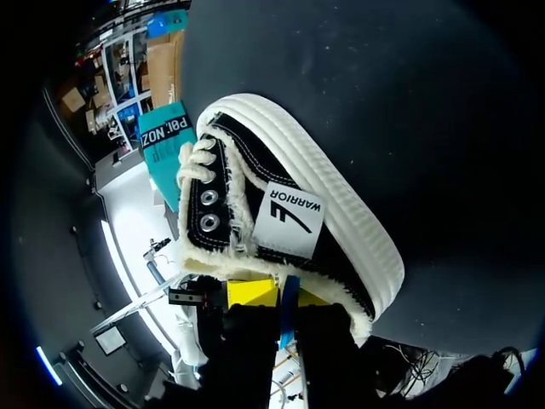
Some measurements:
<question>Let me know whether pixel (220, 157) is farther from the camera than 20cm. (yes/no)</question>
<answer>no</answer>
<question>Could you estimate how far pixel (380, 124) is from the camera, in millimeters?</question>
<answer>Its depth is about 79mm.</answer>
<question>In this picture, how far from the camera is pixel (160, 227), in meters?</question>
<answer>I'd say 2.277m.</answer>
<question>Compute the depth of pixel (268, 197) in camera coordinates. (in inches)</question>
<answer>Roughly 4.0in.</answer>
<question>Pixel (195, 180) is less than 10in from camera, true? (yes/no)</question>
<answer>yes</answer>
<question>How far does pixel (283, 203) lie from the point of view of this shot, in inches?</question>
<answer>Approximately 4.0in.</answer>
